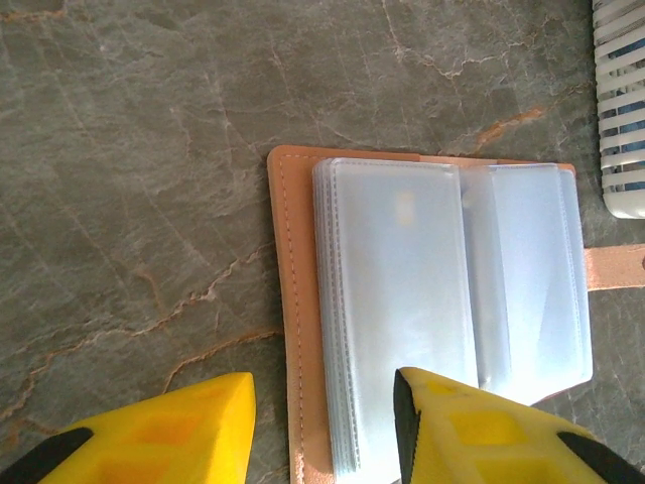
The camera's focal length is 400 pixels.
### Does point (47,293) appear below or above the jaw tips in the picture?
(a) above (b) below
a

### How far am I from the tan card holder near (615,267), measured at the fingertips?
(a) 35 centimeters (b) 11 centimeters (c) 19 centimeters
c

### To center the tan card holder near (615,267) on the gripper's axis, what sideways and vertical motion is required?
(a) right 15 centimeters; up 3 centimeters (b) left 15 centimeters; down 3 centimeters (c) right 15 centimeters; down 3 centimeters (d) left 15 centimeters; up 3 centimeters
c

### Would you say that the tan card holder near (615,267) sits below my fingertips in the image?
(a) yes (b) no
b

